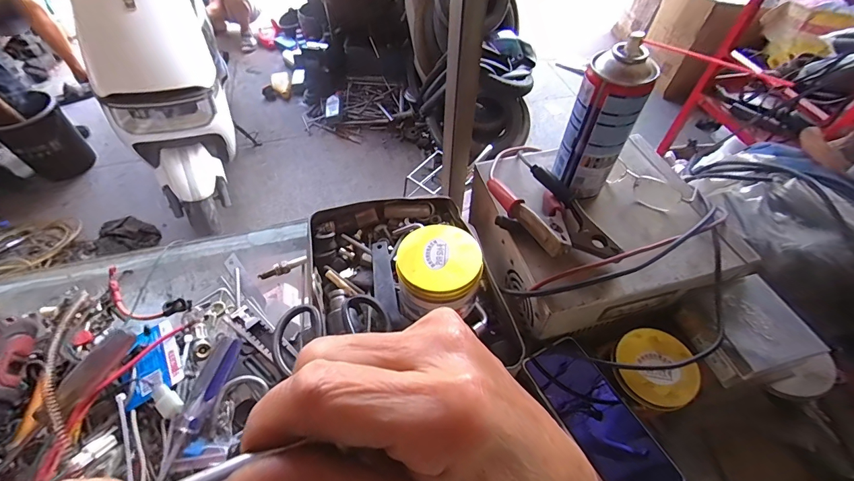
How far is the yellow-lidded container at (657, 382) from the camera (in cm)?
39.5
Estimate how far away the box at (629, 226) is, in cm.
48.5
